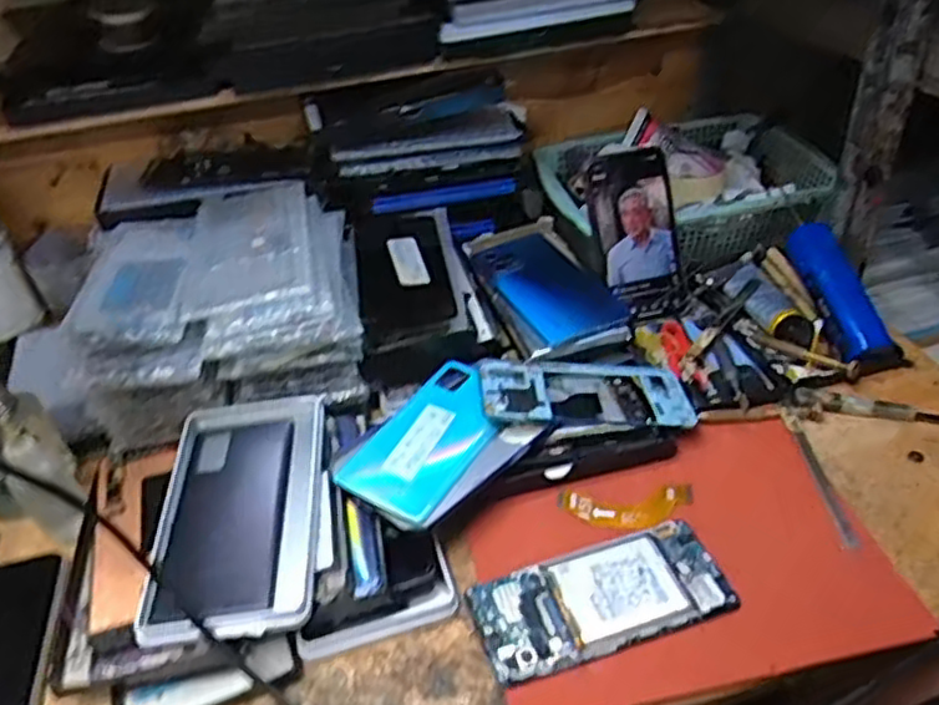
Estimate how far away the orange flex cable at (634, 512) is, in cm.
55.0
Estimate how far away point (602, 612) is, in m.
0.48
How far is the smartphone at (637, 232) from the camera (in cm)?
70.3
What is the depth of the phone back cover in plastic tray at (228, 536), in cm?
52.6
